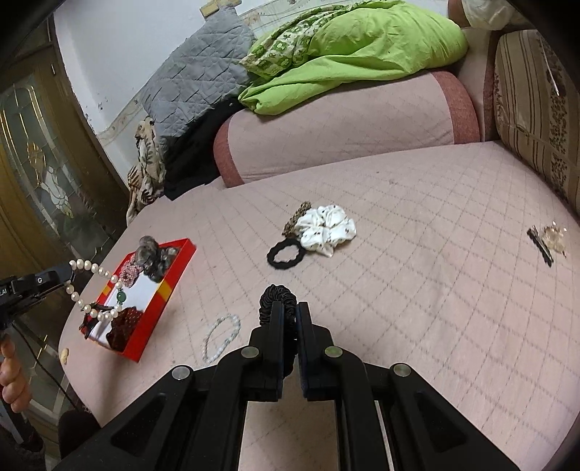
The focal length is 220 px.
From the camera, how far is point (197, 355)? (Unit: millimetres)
244 millimetres
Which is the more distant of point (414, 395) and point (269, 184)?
point (269, 184)
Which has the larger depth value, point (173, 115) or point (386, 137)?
point (173, 115)
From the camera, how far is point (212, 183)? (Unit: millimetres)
731 millimetres
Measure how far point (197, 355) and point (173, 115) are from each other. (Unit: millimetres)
843 millimetres
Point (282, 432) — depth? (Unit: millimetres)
149 millimetres
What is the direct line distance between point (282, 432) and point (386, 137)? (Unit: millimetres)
595 millimetres
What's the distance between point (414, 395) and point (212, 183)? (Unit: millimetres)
794 millimetres
